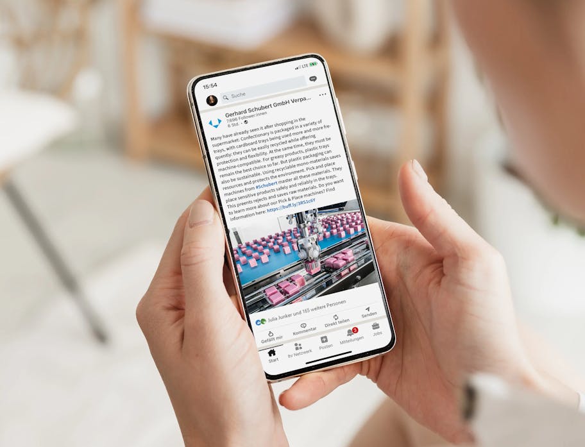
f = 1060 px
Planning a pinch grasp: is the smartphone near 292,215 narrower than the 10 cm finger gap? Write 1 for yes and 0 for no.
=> 1
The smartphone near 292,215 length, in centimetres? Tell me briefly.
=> Approximately 15.3 cm.
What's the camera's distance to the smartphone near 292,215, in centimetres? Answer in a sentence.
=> It's about 52.1 cm away.
